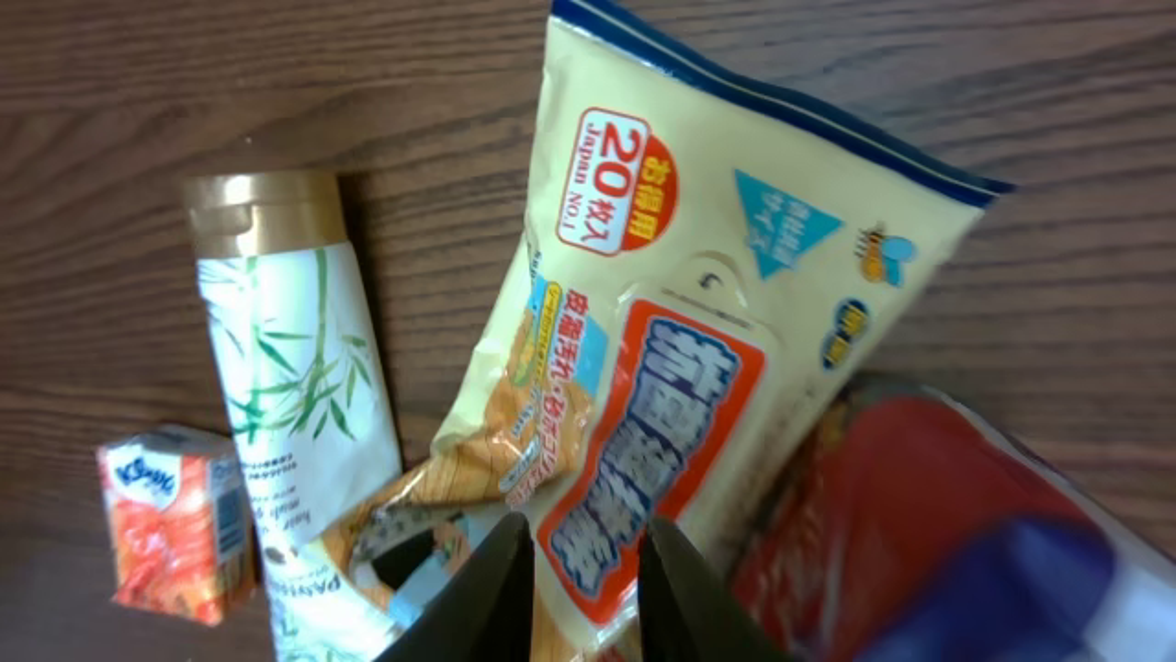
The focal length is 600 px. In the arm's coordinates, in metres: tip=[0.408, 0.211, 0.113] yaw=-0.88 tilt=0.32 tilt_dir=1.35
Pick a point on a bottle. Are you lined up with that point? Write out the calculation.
Bottle: pixel (291, 333)
Going straight down, the gripper lands at: (638, 406)
Error right in the image ≈ -0.114 m
Error up in the image ≈ 0.015 m
Image right, in the arm's axes = (cos(yaw), sin(yaw)) = (cos(-0.88), sin(-0.88)) = (0.637, -0.771)
Image up, in the arm's axes = (-sin(yaw), cos(yaw)) = (0.771, 0.637)
Move = error right × image right + error up × image up = -0.114 × (0.637, -0.771) + 0.015 × (0.771, 0.637) = (-0.061, 0.097) m
New position = tip + move = (0.408, 0.211) + (-0.061, 0.097) = (0.347, 0.308) m
Distance to move = √((-0.061)² + 0.097²) = 0.115 m
Lined up (within 0.02 m)? 0.115 ≥ 0.02, so no
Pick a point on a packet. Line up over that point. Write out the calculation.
Packet: pixel (173, 490)
Going straight down, the gripper lands at: (638, 406)
Error right in the image ≈ -0.185 m
Error up in the image ≈ -0.052 m
Image right, in the arm's axes = (cos(yaw), sin(yaw)) = (cos(-0.88), sin(-0.88)) = (0.637, -0.771)
Image up, in the arm's axes = (-sin(yaw), cos(yaw)) = (0.771, 0.637)
Move = error right × image right + error up × image up = -0.185 × (0.637, -0.771) + (-0.052) × (0.771, 0.637) = (-0.158, 0.110) m
New position = tip + move = (0.408, 0.211) + (-0.158, 0.110) = (0.250, 0.321) m
Distance to move = √((-0.158)² + 0.110²) = 0.193 m
Already lined up (within 0.02 m)? 0.193 ≥ 0.02, so no
